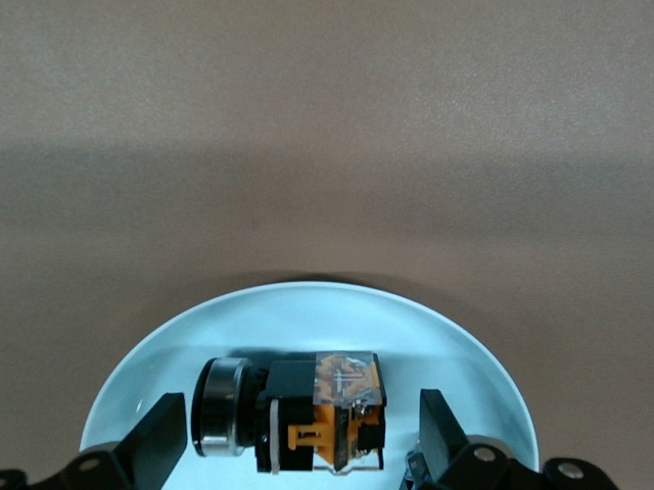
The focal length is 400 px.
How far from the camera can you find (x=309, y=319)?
15.6 cm

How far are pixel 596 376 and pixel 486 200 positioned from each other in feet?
0.311

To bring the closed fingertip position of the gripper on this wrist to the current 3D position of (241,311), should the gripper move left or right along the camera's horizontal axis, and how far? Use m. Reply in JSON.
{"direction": "left", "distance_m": 0.024}

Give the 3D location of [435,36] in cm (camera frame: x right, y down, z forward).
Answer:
(3.6, -7.4, 13.6)

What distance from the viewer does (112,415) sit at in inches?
6.13

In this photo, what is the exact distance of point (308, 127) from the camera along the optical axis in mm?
142

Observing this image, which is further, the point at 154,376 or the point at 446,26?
the point at 154,376

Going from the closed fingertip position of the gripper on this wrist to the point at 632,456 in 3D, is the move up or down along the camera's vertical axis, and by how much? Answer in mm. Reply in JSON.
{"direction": "down", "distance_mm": 33}

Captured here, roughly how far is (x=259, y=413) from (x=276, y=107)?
105 millimetres

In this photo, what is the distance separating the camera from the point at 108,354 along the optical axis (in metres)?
0.163

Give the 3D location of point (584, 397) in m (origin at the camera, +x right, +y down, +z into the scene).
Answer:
(0.112, 0.065, 0.173)

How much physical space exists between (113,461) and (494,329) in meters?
0.141

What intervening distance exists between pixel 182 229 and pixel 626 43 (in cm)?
17.3

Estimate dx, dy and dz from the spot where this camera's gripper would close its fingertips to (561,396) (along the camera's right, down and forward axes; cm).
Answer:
(11.2, 0.3, 0.9)

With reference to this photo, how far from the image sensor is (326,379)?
0.141 m

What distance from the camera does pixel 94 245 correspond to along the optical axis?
15.2 cm

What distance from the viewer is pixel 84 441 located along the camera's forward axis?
5.98 inches

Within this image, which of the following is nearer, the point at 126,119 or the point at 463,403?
the point at 126,119

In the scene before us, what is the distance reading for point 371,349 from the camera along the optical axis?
0.525 ft

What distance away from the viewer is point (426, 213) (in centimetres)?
15.1

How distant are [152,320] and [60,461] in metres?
0.084

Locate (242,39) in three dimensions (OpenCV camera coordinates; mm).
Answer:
(-30, -72, 135)

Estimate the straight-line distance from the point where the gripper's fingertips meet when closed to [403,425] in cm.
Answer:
4.5

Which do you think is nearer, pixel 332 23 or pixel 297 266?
pixel 332 23

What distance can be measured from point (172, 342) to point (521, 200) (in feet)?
0.473
